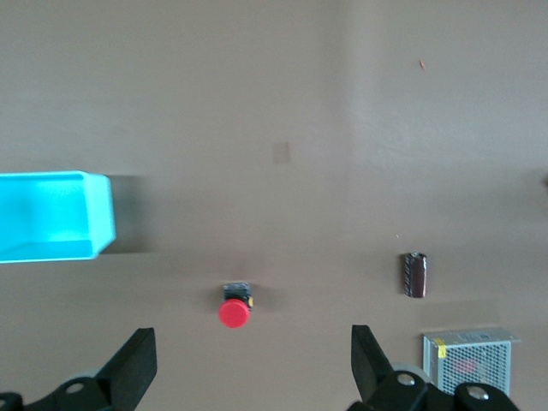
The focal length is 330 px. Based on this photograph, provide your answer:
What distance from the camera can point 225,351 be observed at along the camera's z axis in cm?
50.7

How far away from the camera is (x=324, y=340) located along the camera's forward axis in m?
0.512

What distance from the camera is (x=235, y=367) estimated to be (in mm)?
512

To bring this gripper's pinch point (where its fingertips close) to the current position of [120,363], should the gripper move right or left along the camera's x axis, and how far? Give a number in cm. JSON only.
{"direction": "left", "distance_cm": 4.6}

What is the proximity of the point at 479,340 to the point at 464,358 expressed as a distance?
3.5 centimetres

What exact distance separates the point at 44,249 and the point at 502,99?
0.668m

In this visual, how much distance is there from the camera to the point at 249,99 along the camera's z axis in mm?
457

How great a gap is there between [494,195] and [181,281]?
0.483 meters

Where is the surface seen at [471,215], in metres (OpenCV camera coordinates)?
(0.292, 0.009, 0.494)

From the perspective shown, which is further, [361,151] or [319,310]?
[319,310]

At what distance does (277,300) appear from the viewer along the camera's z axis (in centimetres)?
49.9

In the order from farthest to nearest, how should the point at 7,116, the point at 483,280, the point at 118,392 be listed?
the point at 483,280 > the point at 7,116 > the point at 118,392

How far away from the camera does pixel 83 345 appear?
49.6 cm

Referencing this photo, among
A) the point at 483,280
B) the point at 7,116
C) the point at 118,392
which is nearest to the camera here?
the point at 118,392

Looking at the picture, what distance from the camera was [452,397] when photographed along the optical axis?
102 mm

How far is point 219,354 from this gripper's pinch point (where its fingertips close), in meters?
0.387

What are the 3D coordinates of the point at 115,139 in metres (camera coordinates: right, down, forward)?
(-0.223, -0.096, 0.456)

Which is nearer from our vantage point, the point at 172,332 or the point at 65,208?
the point at 65,208

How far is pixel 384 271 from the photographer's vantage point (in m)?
0.500

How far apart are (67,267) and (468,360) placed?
0.605 metres

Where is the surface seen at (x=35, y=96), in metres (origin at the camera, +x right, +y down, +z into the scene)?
(-0.325, -0.152, 0.443)

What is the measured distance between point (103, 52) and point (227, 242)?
12.09 inches

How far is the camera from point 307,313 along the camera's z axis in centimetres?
50.4

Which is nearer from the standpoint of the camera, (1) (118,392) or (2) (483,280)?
(1) (118,392)

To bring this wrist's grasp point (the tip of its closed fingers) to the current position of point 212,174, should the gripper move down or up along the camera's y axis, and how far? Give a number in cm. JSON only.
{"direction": "up", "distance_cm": 11.2}

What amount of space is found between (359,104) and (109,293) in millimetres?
453

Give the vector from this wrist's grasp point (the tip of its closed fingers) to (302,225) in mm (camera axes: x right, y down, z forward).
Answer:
(48, -38, 321)
